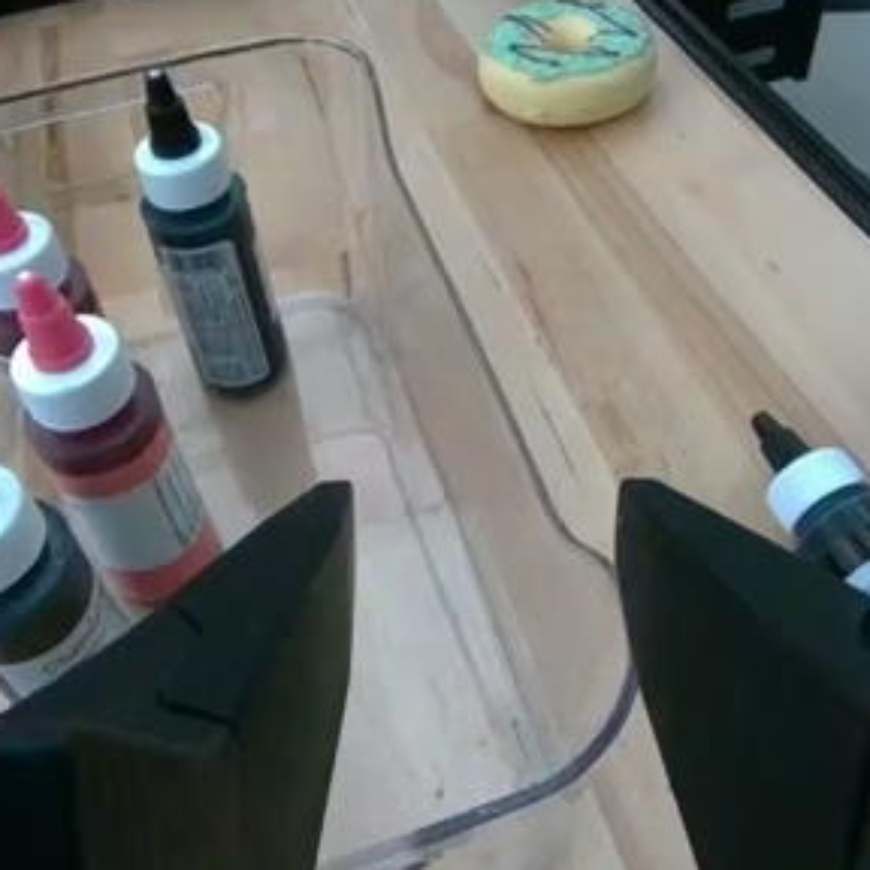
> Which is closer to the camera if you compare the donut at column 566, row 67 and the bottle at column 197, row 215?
bottle
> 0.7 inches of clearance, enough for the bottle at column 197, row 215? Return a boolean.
False
